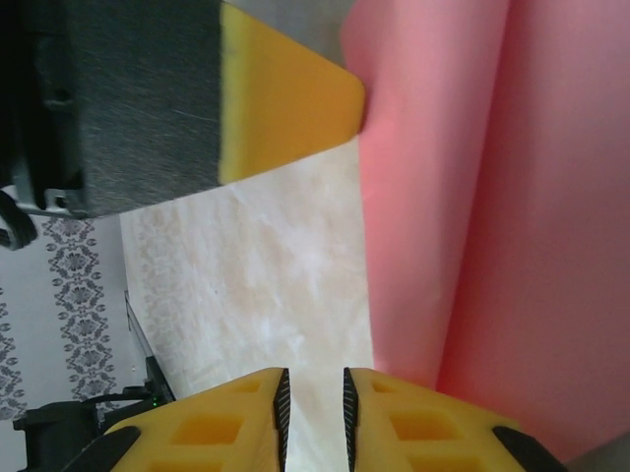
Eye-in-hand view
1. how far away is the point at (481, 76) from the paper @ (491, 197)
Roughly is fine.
roughly 25 millimetres
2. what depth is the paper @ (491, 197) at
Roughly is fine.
82 millimetres from the camera.
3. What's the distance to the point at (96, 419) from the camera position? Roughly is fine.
It's roughly 404 millimetres from the lens.
